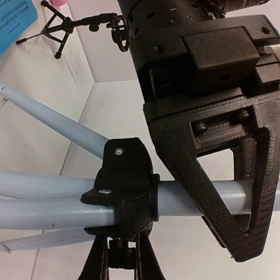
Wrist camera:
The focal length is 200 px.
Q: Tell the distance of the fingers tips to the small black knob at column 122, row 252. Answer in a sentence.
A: The small black knob at column 122, row 252 sits 6 mm from the gripper's fingertips.
